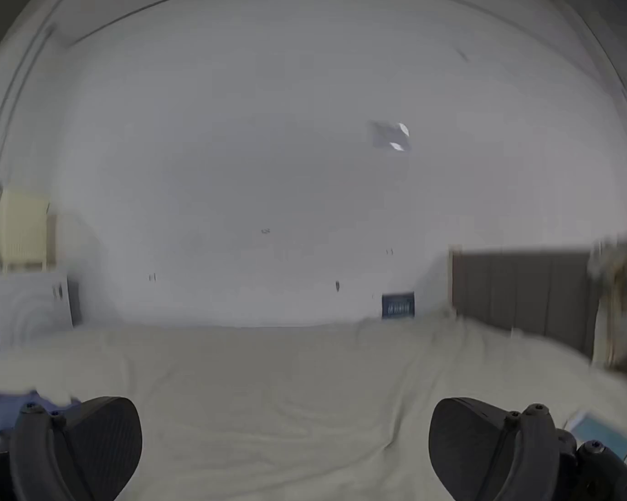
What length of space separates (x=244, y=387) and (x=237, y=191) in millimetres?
988

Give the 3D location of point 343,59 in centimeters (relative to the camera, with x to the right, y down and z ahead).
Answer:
(21.6, -117.3, 131.9)

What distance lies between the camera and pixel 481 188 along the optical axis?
4.255 ft

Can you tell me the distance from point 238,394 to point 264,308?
73.2cm

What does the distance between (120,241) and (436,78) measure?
220.2 centimetres

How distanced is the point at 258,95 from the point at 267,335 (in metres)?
1.27

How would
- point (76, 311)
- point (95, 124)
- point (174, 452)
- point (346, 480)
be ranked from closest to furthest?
point (346, 480), point (174, 452), point (76, 311), point (95, 124)

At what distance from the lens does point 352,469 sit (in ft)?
0.91

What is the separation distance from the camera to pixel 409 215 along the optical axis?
50.25 inches

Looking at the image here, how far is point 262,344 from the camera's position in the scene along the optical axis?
858 mm

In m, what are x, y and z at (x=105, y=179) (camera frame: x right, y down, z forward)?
(-1.298, -0.493, 1.247)

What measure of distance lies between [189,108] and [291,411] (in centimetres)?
159.8

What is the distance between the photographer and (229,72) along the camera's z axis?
1296 millimetres

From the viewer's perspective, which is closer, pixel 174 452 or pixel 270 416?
pixel 174 452

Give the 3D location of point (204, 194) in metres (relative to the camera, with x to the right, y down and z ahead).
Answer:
(-0.560, -0.300, 1.257)

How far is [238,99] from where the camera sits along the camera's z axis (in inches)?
50.72

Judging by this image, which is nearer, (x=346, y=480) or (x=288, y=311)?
(x=346, y=480)

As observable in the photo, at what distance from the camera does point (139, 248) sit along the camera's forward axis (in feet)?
4.04

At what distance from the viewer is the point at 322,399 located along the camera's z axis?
1.598 feet

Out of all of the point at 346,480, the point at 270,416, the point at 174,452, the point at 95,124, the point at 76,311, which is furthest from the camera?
the point at 95,124

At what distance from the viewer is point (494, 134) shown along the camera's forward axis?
1.32 metres

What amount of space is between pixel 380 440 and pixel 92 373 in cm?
77.1

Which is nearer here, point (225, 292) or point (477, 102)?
point (225, 292)
